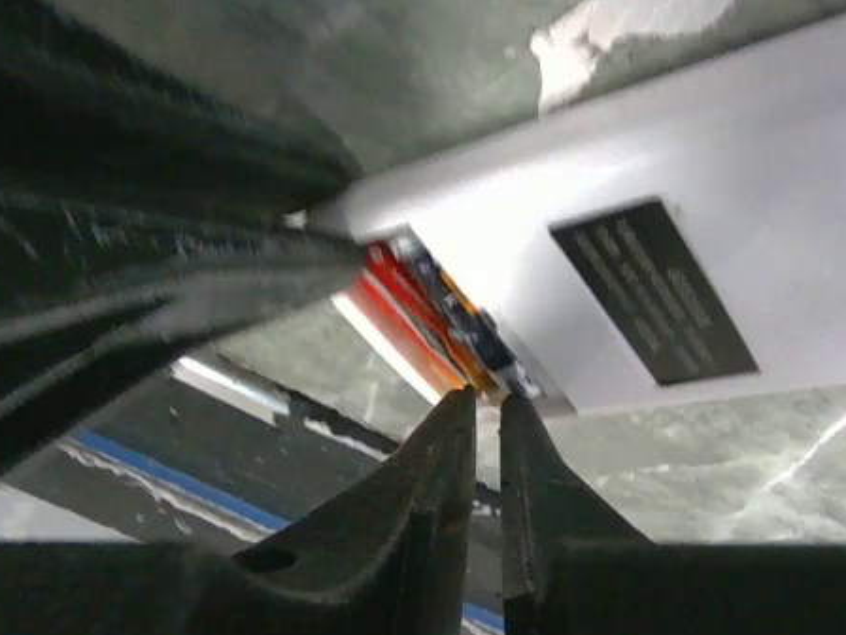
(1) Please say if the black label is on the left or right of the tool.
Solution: Right, no doubt.
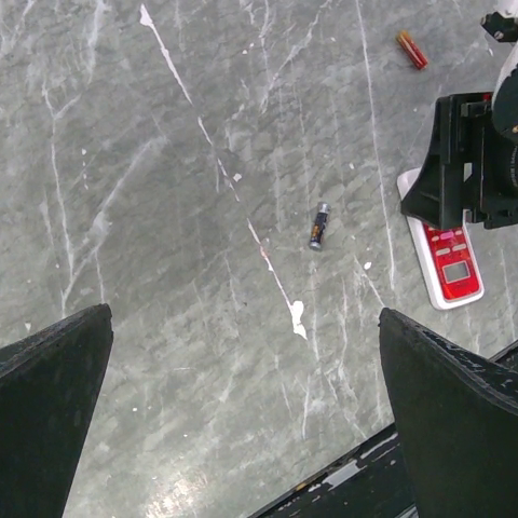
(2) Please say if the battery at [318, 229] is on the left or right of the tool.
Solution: Right, no doubt.
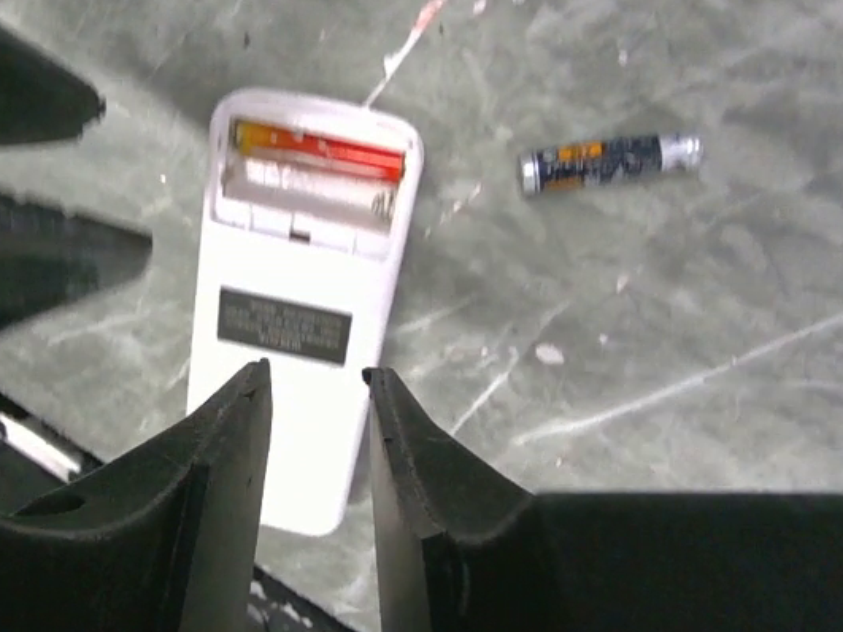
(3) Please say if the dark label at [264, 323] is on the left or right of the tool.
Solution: Left, no doubt.
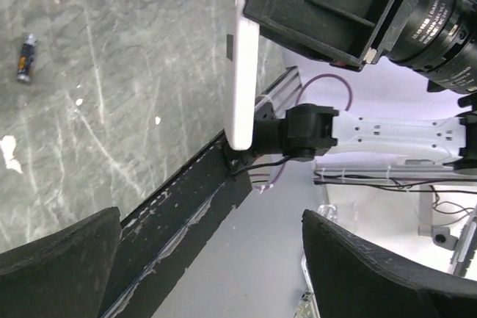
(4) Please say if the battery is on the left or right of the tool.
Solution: Left, no doubt.
